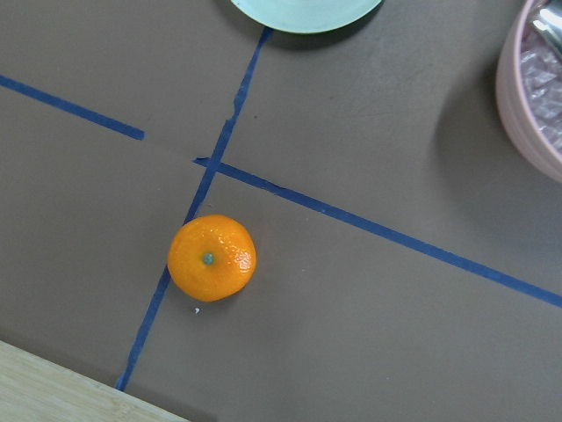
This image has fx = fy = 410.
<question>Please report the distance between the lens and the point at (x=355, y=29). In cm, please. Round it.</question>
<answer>I'd estimate 39 cm.</answer>
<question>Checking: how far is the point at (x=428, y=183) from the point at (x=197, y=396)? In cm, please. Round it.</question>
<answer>Straight line: 29 cm.</answer>
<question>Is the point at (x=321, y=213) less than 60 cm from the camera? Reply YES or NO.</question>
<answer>YES</answer>
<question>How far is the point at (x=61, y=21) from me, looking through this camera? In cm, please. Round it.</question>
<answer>Roughly 40 cm from the viewpoint.</answer>
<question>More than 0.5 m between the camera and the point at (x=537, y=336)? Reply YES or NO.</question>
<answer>NO</answer>
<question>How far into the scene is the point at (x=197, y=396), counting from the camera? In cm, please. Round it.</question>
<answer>That's 38 cm.</answer>
